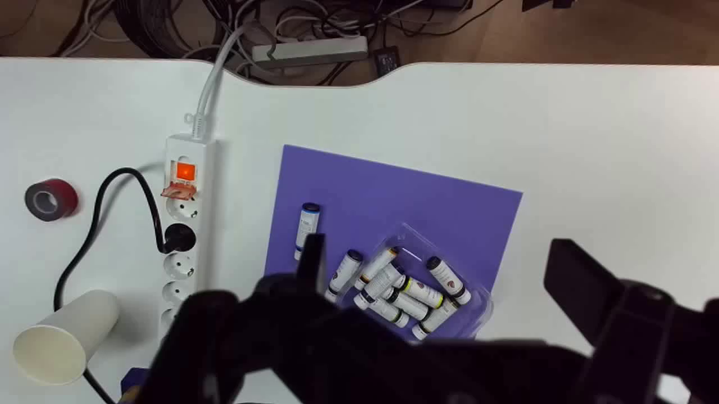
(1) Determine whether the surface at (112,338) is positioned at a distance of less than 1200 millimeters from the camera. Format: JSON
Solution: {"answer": true}
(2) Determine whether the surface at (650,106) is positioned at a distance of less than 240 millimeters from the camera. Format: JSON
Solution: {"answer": false}
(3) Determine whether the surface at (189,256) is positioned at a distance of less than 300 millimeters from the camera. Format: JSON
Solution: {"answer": false}
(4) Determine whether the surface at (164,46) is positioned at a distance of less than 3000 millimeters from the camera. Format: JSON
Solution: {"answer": true}
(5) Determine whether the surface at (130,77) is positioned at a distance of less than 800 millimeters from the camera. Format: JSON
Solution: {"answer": true}
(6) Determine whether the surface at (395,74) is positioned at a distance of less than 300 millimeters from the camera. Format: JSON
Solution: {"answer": false}
